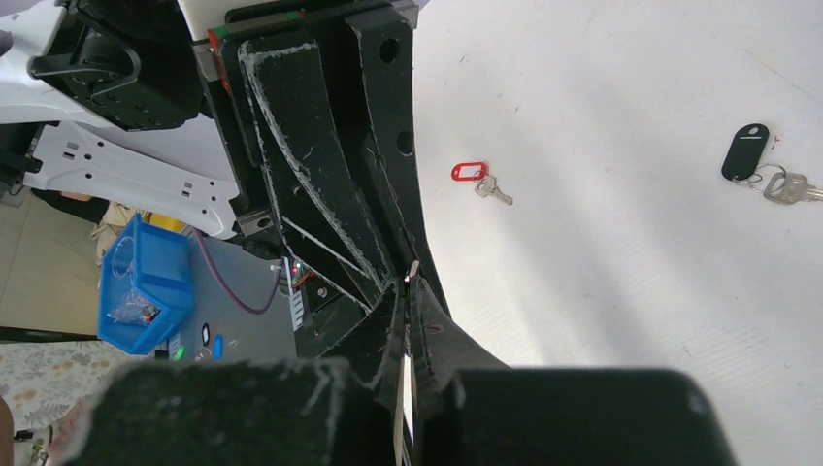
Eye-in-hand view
**With view-space z negative in front of the camera, would the red-tagged key seen at <467, 172> or the black-tagged key seen at <749, 141> have a z of greater magnitude? Choose the black-tagged key seen at <749, 141> or the red-tagged key seen at <467, 172>.
A) the black-tagged key B) the red-tagged key**
B

**If someone said the red-tagged key seen at <467, 172> is farther from the camera than the black-tagged key seen at <749, 141>, would they be wrong or right?
A) wrong B) right**
B

**Suppose the red-tagged key seen at <467, 172> is to be moved into the black-tagged key seen at <749, 141>'s column of the photo. Is the needed shift toward the right?
A) no B) yes**
B

**Turning the camera which way, left or right, would fail to move the black-tagged key seen at <749, 141> toward the centre of the frame?
A) right B) left**
B

